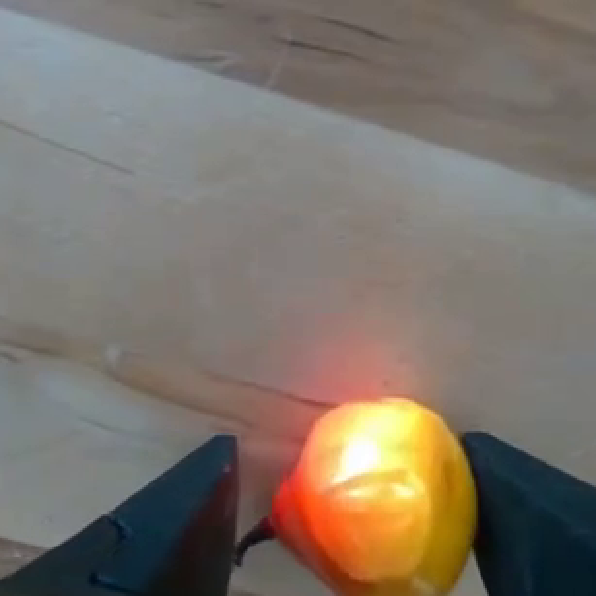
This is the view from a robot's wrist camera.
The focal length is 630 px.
Prompt: the small red-yellow fruit seen at 375,499, width
Response: 2.6 cm

Prompt: How far does the camera sit from the small red-yellow fruit seen at 375,499?
Response: 7.9 cm

